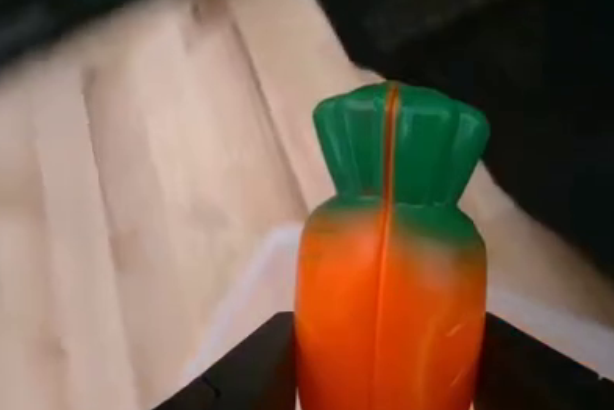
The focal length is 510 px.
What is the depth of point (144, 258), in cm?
34.6
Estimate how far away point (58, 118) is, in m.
0.41
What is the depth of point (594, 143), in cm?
28.0
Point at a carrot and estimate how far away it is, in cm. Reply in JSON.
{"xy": [391, 268], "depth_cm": 8.8}
